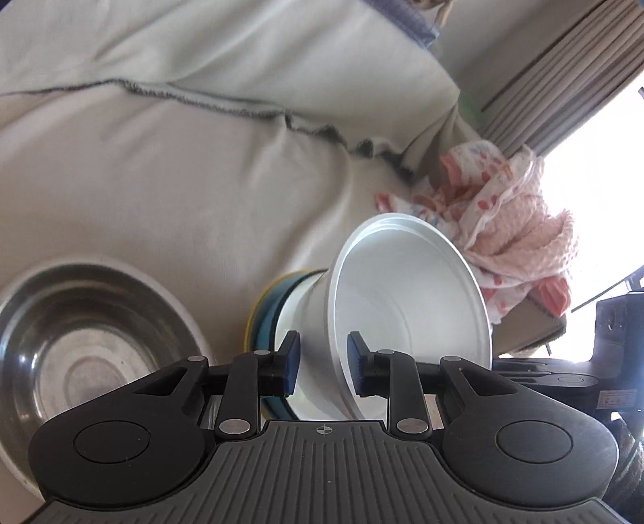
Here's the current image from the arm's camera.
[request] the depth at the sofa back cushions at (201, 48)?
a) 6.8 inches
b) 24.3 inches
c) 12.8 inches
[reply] c
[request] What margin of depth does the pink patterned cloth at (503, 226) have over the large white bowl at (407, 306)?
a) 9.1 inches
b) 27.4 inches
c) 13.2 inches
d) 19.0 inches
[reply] c
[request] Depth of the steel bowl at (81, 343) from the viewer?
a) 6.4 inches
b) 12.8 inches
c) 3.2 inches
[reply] a
